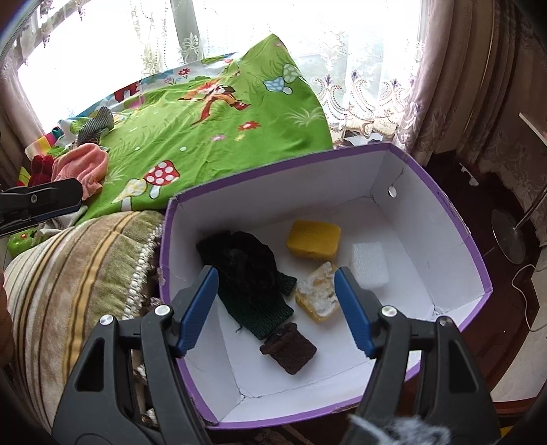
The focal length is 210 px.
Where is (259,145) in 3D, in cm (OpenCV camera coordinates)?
(-2.3, -8.9, 27.1)

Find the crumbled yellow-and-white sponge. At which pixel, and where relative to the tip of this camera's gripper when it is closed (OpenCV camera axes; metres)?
(317, 291), offset (0.047, 0.056, 0.103)

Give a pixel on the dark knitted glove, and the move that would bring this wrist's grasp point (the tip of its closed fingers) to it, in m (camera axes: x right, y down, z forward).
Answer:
(253,274), offset (-0.028, 0.034, 0.106)

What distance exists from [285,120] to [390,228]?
0.766ft

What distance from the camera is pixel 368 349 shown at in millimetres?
60

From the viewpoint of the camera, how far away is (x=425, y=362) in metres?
0.052

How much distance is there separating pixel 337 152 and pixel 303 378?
27.9cm

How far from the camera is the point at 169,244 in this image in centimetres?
19.2

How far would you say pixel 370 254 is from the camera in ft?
0.839

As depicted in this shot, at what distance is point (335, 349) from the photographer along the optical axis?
209mm

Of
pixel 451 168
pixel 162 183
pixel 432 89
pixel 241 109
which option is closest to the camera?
pixel 162 183

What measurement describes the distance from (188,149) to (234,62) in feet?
1.118

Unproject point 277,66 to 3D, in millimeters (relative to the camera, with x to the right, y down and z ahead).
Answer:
(1, -282, 336)

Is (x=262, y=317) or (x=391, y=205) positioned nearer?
(x=262, y=317)

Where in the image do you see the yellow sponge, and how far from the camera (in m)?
(314,239), 0.268 m

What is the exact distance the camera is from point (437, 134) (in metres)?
0.747

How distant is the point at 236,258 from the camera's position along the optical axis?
9.41 inches

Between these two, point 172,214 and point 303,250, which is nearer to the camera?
point 172,214

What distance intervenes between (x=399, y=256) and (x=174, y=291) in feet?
0.976

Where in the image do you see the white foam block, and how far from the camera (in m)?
(370, 265), 0.248 m

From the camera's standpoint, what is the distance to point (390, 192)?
0.963ft

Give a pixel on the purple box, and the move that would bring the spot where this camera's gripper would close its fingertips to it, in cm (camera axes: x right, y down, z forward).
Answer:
[454,219], offset (20.5, -2.9, 4.9)
